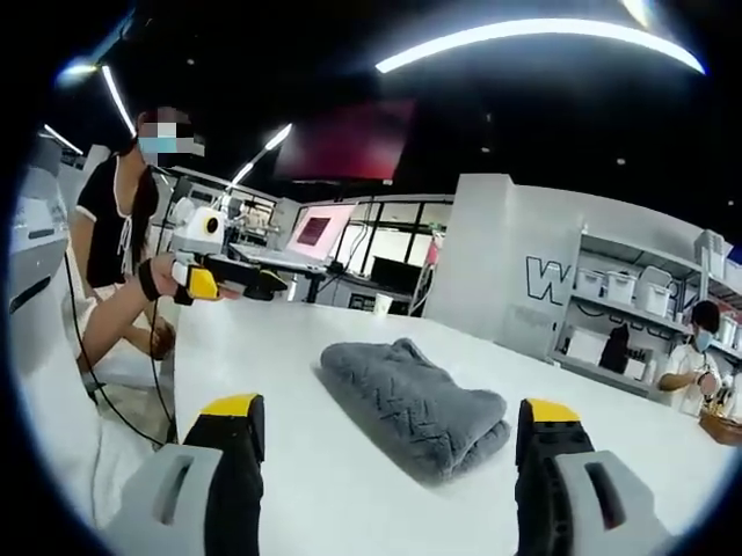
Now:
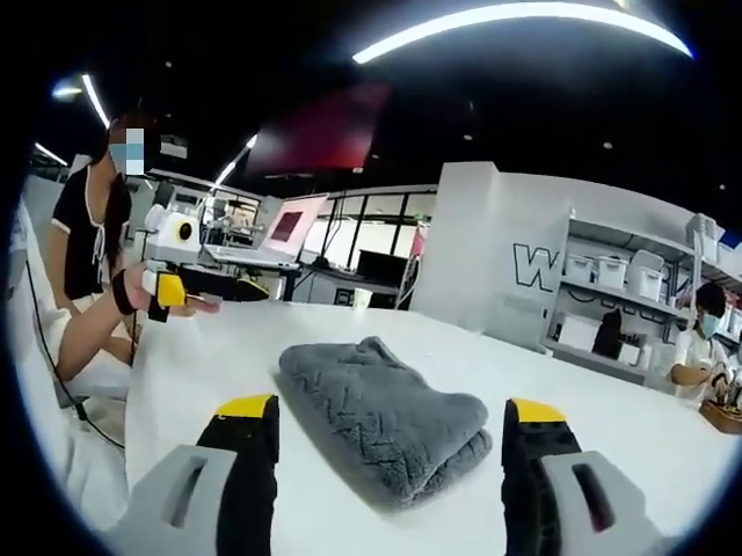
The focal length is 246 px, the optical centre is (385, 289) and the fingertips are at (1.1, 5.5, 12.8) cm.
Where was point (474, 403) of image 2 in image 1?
[496, 398]
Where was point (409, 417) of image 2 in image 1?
[447, 404]
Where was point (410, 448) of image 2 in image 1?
[453, 426]
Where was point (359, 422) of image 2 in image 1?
[408, 406]
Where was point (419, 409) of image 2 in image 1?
[453, 399]
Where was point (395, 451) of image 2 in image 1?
[440, 429]
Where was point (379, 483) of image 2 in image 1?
[425, 458]
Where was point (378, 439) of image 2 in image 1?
[425, 420]
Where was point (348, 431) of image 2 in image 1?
[397, 415]
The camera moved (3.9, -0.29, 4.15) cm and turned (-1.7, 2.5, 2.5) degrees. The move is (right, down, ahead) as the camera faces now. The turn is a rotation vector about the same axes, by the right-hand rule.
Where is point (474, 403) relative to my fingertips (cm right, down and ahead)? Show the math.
Same point in image 1: (496, 398)
Lens distortion: too large to triangulate
Estimated depth ≈ 25.5 cm
Right of the camera ≈ 10.6 cm
Down from the camera ≈ 13.6 cm
From the fingertips = (right, down, depth) - fingertips = (10.6, 13.6, 25.5) - (1.1, 5.5, 12.8) = (9.5, 8.1, 12.7) cm
Between the fingers? no
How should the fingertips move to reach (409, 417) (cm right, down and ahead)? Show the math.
Same point in image 1: (447, 404)
Lens distortion: too large to triangulate
Estimated depth ≈ 20.1 cm
Right of the camera ≈ 2.2 cm
Down from the camera ≈ 11.7 cm
From the fingertips = (right, down, depth) - fingertips = (2.2, 11.7, 20.1) - (1.1, 5.5, 12.8) = (1.1, 6.2, 7.3) cm
Between the fingers? no
